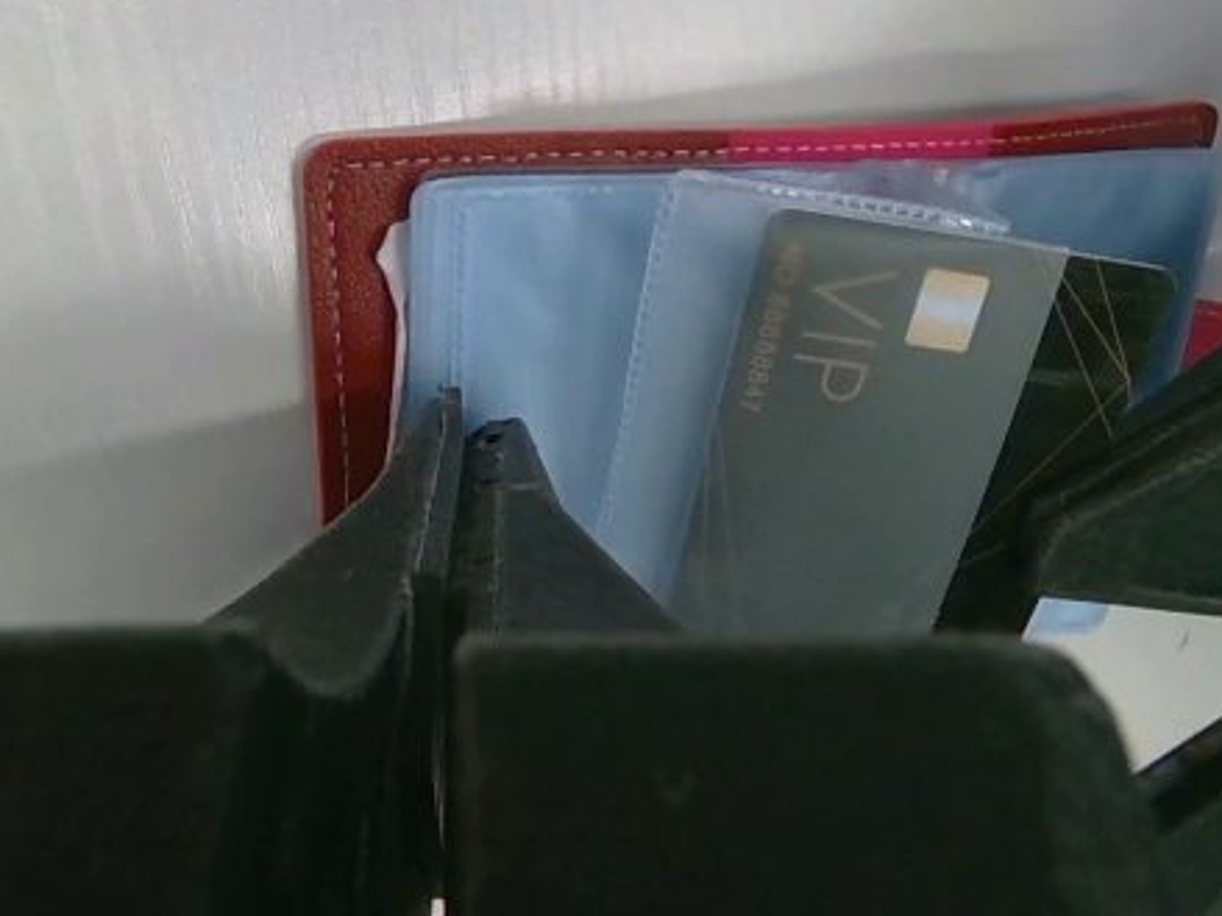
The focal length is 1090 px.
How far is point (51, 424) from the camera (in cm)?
13.4
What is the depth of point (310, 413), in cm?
14.9
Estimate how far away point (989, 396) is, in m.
0.144
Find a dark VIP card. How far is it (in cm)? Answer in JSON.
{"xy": [889, 341], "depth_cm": 14.4}
